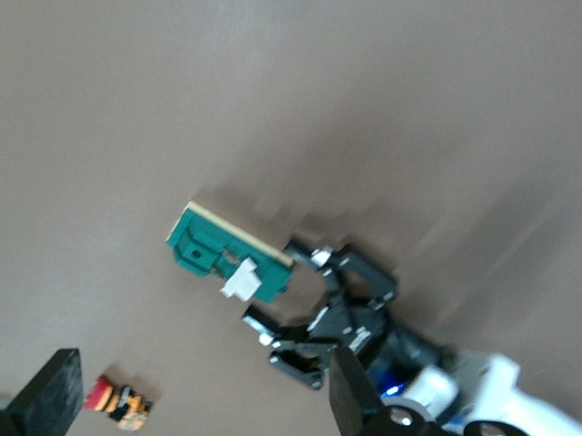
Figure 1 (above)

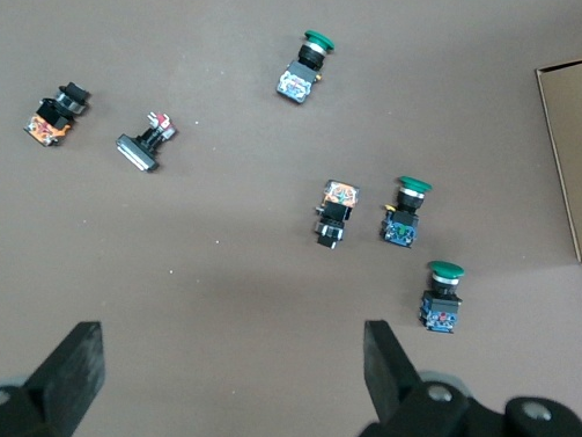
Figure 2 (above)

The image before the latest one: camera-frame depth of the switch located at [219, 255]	0.38 m
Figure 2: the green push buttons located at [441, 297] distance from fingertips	0.43 m
